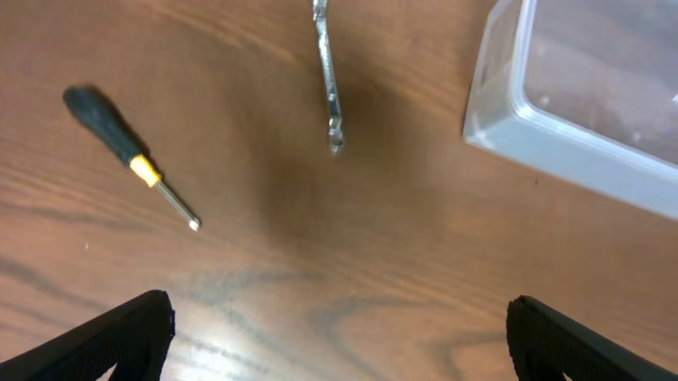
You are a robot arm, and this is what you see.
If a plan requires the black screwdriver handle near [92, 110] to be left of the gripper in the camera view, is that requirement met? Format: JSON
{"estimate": "yes"}
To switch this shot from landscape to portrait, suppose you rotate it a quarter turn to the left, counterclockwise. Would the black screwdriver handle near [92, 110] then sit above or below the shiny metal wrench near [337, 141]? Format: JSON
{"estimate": "below"}
